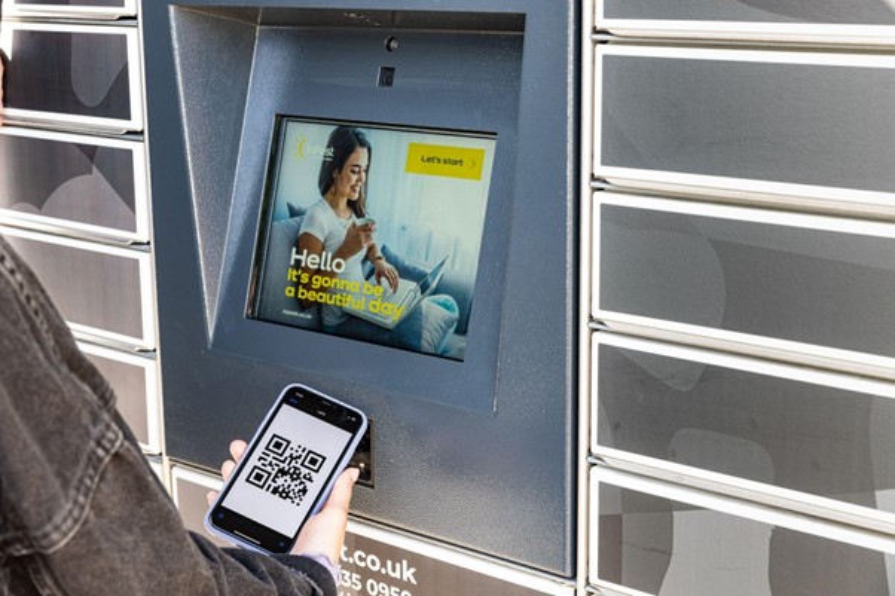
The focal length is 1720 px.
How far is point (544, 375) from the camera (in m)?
1.514
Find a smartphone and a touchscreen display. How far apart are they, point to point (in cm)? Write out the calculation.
Smartphone: pixel (287, 470), depth ≈ 159.5 cm
Touchscreen display: pixel (373, 232), depth ≈ 163.3 cm
Gap across the image ≈ 23.6 cm
Depth gap = 163.3 - 159.5 = 3.8 cm
Total distance = √(gap across the image² + depth gap²) = √(23.6² + 3.8²) = 23.9 cm
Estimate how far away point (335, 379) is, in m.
1.643
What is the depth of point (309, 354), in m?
1.660
